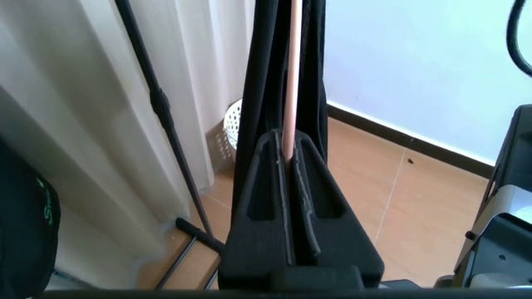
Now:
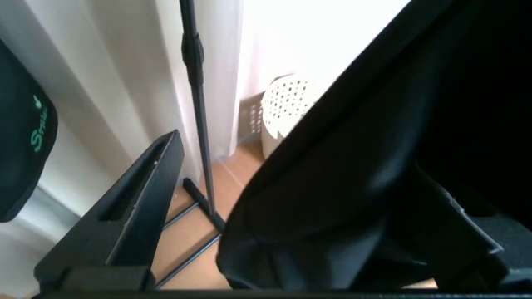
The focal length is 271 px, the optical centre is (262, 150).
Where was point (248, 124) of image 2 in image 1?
[218, 152]
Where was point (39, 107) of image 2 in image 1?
[43, 186]
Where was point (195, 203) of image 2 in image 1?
[193, 238]
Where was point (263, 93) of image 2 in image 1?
[222, 121]
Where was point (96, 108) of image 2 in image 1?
[86, 175]
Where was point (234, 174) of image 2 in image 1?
[219, 199]
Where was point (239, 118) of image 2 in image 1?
[209, 150]
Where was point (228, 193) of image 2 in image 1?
[219, 220]
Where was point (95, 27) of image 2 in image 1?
[71, 108]
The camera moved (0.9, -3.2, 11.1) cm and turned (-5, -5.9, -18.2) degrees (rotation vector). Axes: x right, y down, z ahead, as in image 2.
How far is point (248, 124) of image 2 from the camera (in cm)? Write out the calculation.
Same point in image 1: (218, 152)
Lens distortion: small
Corrected for the turn = (218, 152) rotated by (5, 5.9, 18.2) degrees = (251, 119)
Disparity in y = 119 - 124 = -5 px, too small to triangulate
Depth ≈ 118.0 cm
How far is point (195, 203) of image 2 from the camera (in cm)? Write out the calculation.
Same point in image 1: (193, 238)
Lens distortion: small
Corrected for the turn = (193, 238) rotated by (5, 5.9, 18.2) degrees = (204, 191)
Disparity in y = 191 - 203 = -12 px
Pixels from centre = 191 - 150 = 41 px
Depth = (focal length * move down - pixels from centre * move ahead) / disparity = (271 * (-3.2) - 41 * 11.1) / (-12) = (-867.2 - 455.1) / (-12) = -1322.3 / (-12) = 110.2 cm
